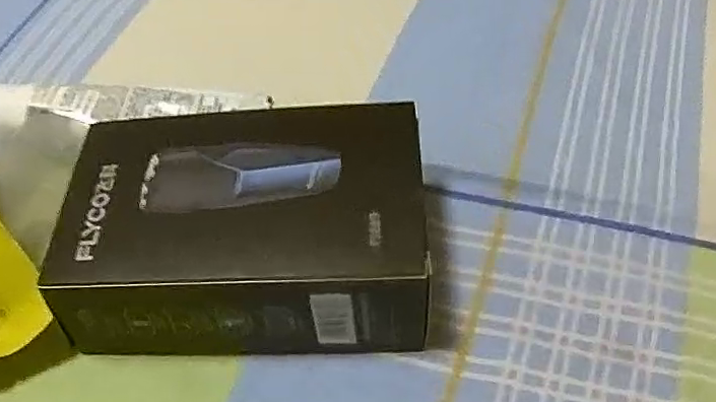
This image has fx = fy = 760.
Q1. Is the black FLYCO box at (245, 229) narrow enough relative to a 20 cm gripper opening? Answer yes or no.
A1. Yes.

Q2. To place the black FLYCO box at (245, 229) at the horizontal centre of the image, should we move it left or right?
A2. Right.

